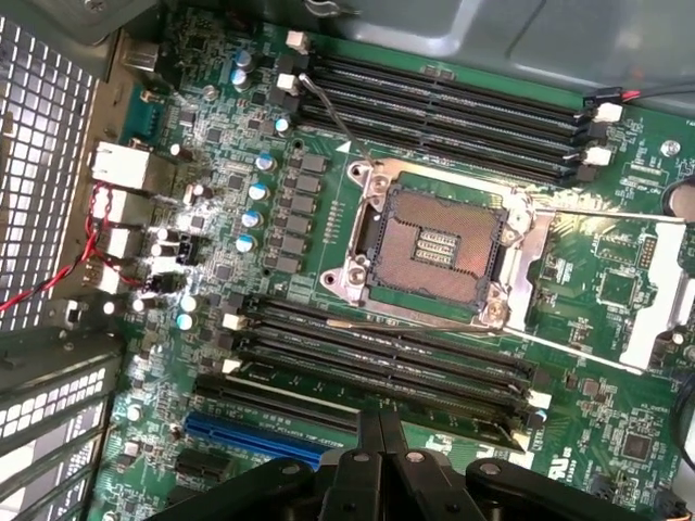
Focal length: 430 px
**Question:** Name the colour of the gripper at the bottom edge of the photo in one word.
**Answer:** Black

**Question:** Please report the distance between the lens and point (42,240). Measure in millimeters. Use a full sentence.
**Answer:** By my estimate, point (42,240) is 176 mm from the camera.

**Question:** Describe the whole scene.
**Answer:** A green circuit board is mounted inside a metal computer case, with an open, empty processor socket between two banks of dark memory slots. A blue expansion slot and red and black wires are also visible, and there are metal grilles on the left. A dark gripper reaches in from the bottom edge.

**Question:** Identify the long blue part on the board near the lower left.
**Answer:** An expansion card slot

**Question:** Say the depth of the CPU socket located at (434,244). Measure in millimeters. Use a full sentence.
**Answer:** Relative to the camera, the CPU socket located at (434,244) sits at a depth of 213 mm.

